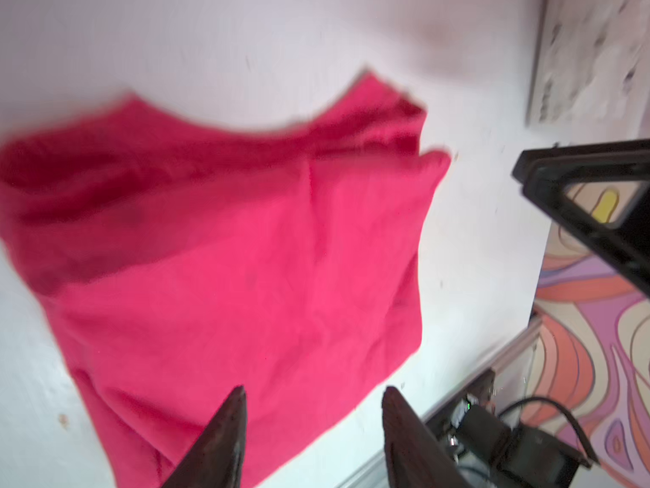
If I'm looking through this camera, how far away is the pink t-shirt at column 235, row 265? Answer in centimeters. Along the camera's viewing axis, the pink t-shirt at column 235, row 265 is 15.3 cm out.
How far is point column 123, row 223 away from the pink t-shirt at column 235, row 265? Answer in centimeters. In the real scene, point column 123, row 223 and the pink t-shirt at column 235, row 265 are separated by 5.4 cm, point to point.
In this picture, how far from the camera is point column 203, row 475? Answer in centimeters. In this image, the depth of point column 203, row 475 is roughly 6.1 cm.
